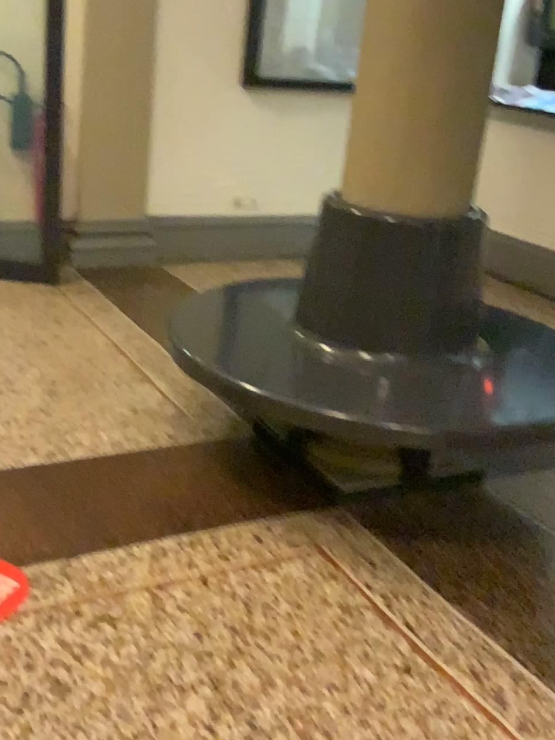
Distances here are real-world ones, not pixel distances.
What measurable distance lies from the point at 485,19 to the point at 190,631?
176 centimetres

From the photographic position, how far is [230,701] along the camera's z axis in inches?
78.4

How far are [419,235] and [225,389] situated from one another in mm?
707

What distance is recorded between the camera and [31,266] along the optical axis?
4690 mm

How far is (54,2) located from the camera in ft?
13.8

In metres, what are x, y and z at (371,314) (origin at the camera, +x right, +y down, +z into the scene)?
(0.27, -0.16, 2.74)

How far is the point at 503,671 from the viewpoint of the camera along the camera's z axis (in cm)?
221

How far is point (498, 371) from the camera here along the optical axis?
111 inches

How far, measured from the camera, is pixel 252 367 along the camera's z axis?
2640 mm

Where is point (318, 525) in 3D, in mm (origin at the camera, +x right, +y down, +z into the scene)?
(116, 447, 2723)

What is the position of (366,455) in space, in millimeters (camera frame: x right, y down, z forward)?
(278, 267, 2971)

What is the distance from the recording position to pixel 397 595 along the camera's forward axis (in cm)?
244

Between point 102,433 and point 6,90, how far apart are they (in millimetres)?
2352

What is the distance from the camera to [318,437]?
3013mm

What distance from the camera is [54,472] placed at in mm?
2838

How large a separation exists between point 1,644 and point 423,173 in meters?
1.65
